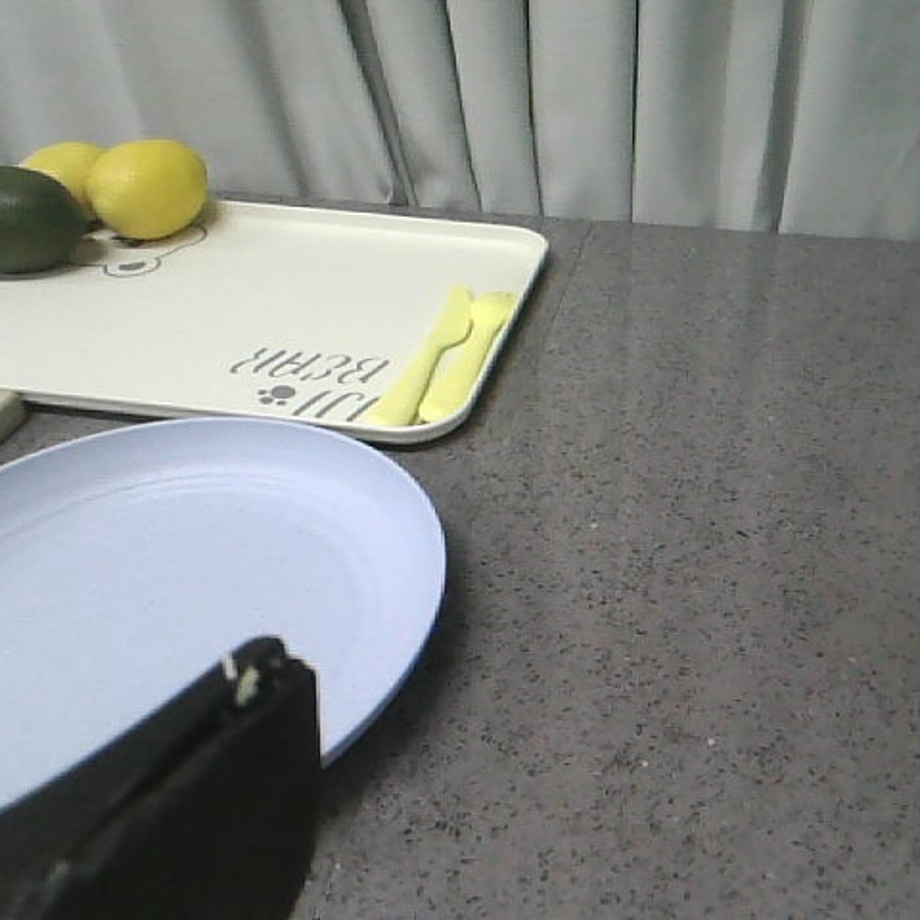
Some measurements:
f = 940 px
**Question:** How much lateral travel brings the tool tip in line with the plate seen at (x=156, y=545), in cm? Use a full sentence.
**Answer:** I need to move sideways to line up with the plate seen at (x=156, y=545), and the move is 19.4 cm to the left.

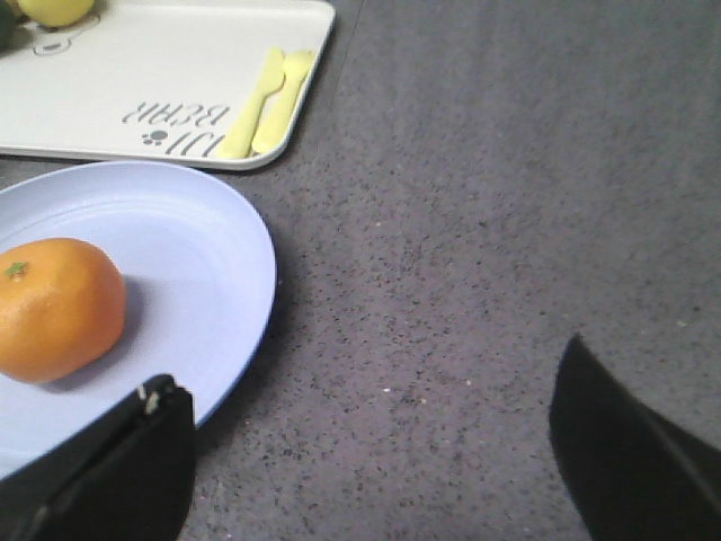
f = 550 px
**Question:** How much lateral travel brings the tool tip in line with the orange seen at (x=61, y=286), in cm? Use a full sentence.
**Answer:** I need to move sideways to line up with the orange seen at (x=61, y=286), and the move is 14.5 cm to the left.

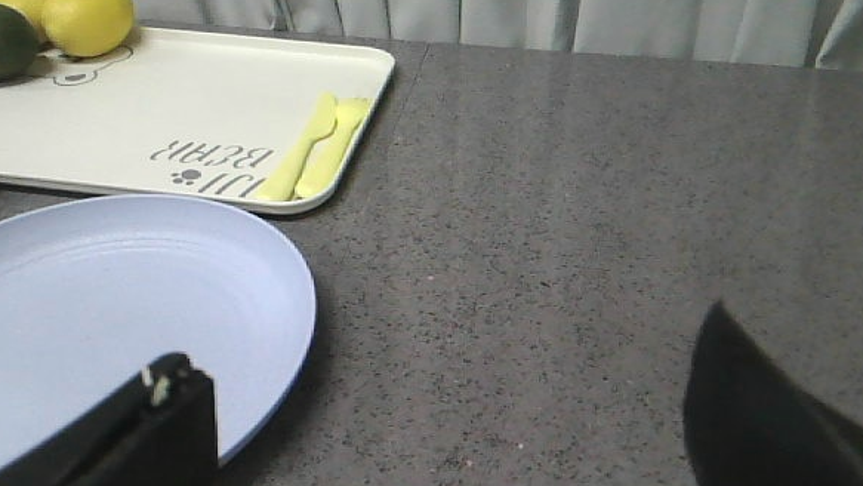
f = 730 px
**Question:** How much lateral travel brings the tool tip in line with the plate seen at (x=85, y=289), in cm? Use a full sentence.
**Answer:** I need to move sideways to line up with the plate seen at (x=85, y=289), and the move is 19.9 cm to the left.

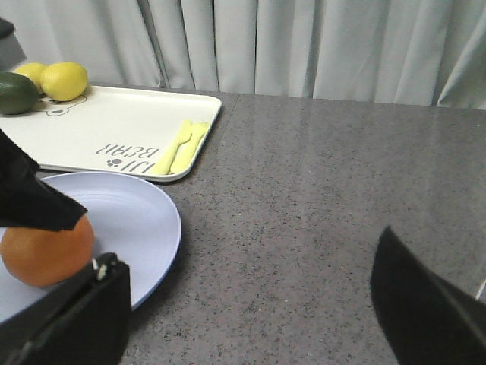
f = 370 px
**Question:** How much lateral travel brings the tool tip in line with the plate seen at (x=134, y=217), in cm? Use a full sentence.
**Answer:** I need to move sideways to line up with the plate seen at (x=134, y=217), and the move is 12.3 cm to the left.

